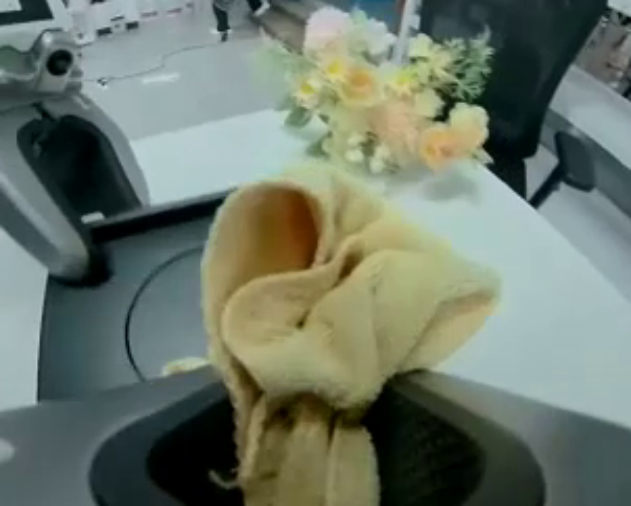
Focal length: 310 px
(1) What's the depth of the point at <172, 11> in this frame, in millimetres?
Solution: 2865
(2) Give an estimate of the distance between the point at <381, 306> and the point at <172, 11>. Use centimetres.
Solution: 432
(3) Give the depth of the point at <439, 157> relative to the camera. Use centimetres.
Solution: 26
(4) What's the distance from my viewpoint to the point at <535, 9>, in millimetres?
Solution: 565
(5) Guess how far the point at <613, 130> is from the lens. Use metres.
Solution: 0.77
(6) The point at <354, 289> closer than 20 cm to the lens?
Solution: yes
